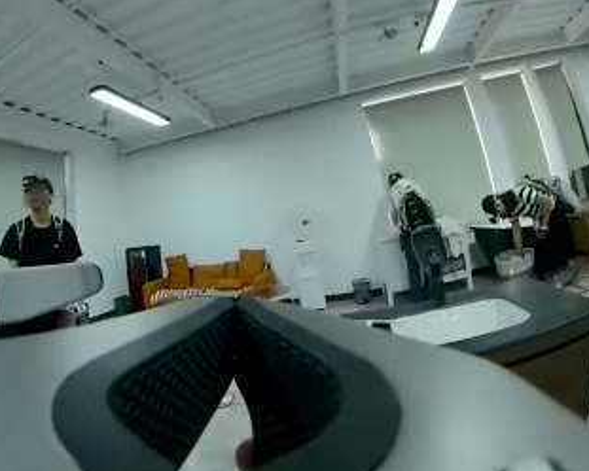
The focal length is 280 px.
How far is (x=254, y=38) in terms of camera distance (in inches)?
83.03

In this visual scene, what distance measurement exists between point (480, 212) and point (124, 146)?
5.305m

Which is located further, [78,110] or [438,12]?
[78,110]

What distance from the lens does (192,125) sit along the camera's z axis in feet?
12.073

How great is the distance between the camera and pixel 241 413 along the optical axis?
5.552 feet

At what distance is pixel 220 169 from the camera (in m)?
3.852

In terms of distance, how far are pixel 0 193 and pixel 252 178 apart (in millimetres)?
3209

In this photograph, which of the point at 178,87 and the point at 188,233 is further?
the point at 188,233

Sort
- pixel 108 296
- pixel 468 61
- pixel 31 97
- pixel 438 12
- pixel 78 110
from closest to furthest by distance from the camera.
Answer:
pixel 438 12
pixel 31 97
pixel 78 110
pixel 468 61
pixel 108 296

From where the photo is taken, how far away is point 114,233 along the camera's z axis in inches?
154.36

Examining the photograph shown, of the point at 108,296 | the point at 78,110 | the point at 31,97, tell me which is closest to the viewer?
the point at 31,97

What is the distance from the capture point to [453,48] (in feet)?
9.632

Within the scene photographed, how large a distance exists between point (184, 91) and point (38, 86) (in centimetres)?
162.2

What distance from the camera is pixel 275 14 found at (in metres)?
1.833

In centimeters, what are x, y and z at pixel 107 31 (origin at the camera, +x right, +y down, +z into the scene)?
(-140.3, -150.9, 147.8)

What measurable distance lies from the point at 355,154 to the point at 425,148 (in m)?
0.915

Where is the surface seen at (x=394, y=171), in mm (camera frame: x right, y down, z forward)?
(1292, -770, 3565)

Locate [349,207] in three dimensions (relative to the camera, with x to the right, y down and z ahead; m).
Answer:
(0.693, -0.342, 3.633)

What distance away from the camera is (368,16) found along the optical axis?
207.5 cm

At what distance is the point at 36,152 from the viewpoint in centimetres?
262.4

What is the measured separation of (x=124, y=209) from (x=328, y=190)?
3248 millimetres

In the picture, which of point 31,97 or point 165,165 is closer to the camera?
point 31,97

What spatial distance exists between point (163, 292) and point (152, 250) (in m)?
0.757
